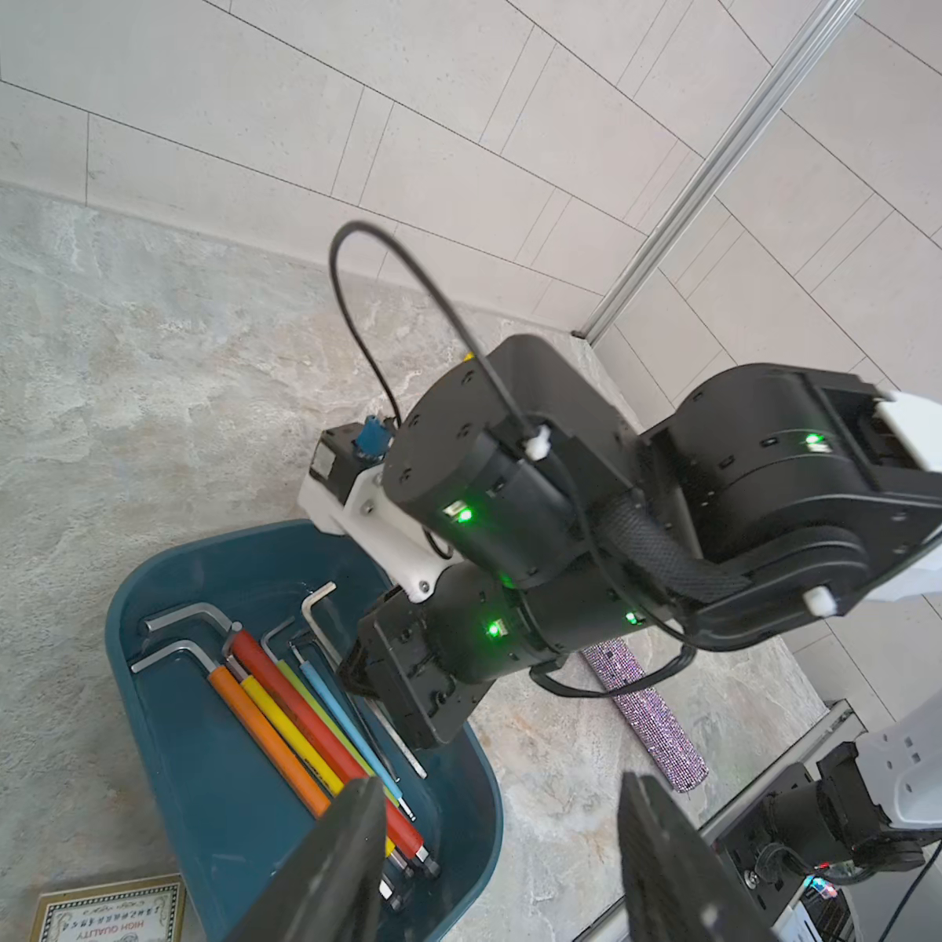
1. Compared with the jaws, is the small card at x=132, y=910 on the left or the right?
left
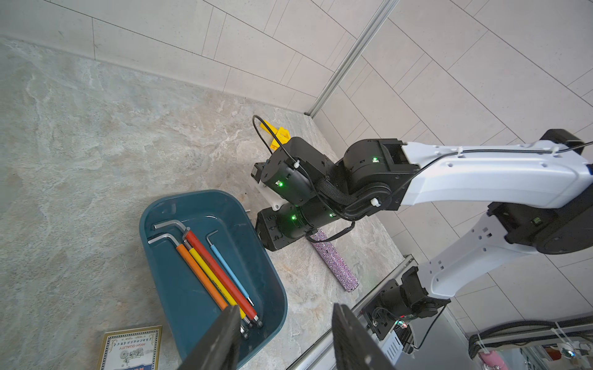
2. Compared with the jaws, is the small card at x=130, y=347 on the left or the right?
left
